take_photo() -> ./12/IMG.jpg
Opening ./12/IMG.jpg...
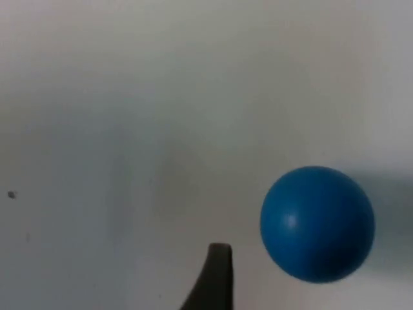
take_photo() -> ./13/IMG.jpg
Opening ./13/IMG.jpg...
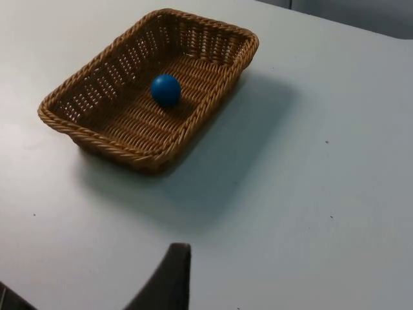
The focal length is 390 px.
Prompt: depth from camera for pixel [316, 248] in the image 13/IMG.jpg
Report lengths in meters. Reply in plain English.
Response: Pixel [316, 248] in the image 13/IMG.jpg appears at a camera distance of 0.43m.

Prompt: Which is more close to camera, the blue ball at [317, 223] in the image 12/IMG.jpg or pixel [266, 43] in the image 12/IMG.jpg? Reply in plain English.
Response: Depth-wise, of the blue ball at [317, 223] in the image 12/IMG.jpg and pixel [266, 43] in the image 12/IMG.jpg, the nearer is the blue ball at [317, 223] in the image 12/IMG.jpg.

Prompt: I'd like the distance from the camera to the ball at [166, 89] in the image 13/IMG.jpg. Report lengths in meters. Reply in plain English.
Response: In camera coordinates, the ball at [166, 89] in the image 13/IMG.jpg has a depth of 0.55m.

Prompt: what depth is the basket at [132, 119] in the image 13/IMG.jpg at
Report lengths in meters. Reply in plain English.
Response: The z-distance from the camera to the basket at [132, 119] in the image 13/IMG.jpg is 0.56m.

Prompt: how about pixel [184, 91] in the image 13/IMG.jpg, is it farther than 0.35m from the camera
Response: Yes.

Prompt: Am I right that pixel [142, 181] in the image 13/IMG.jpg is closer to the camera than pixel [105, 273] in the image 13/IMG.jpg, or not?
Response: No.

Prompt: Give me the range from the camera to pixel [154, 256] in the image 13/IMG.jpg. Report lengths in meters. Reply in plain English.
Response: The range from the camera to pixel [154, 256] in the image 13/IMG.jpg is 0.43m.

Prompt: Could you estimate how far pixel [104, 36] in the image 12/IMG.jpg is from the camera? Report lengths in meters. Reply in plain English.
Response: From the look of it, pixel [104, 36] in the image 12/IMG.jpg is 0.19m from the camera.

